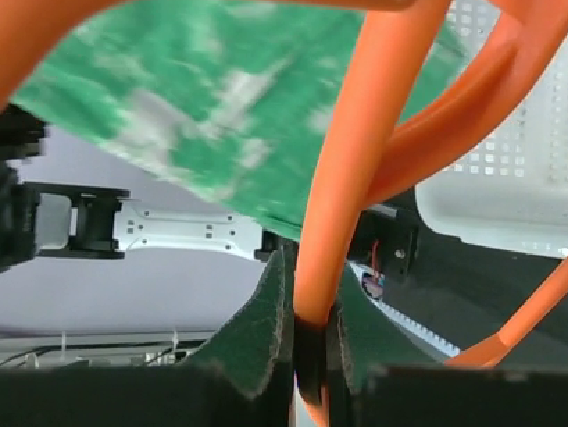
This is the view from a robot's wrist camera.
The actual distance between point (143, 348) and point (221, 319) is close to 14.2 centimetres.
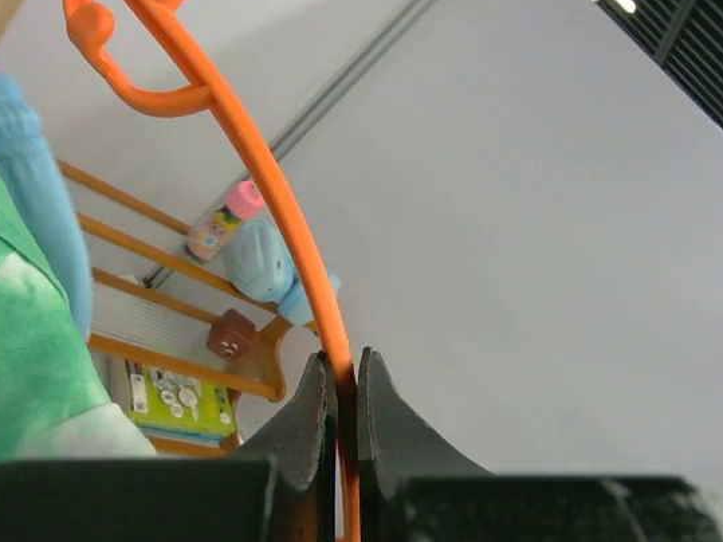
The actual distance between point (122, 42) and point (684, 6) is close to 300.0 centimetres.
